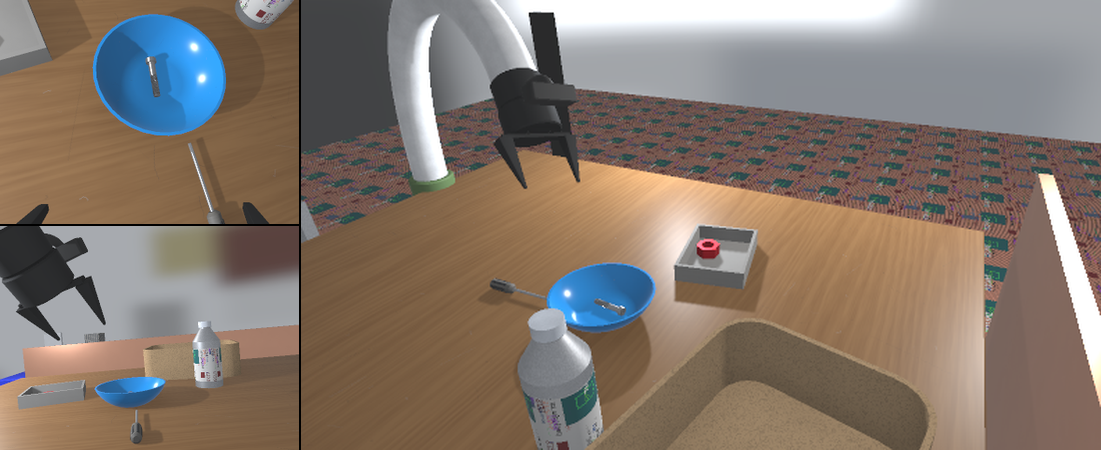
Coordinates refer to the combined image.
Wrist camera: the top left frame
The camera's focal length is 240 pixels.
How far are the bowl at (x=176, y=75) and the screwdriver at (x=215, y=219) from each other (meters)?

Straight line: 0.159 meters.

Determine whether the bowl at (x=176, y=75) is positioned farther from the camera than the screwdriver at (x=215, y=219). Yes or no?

Yes.

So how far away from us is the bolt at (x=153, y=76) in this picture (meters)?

Approximately 0.269 meters.

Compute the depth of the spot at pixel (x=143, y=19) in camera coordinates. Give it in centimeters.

Maybe 26.5 centimeters.

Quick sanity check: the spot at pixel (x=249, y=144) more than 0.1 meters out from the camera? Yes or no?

Yes.

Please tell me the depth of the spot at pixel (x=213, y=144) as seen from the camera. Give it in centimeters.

About 26.9 centimeters from the camera.

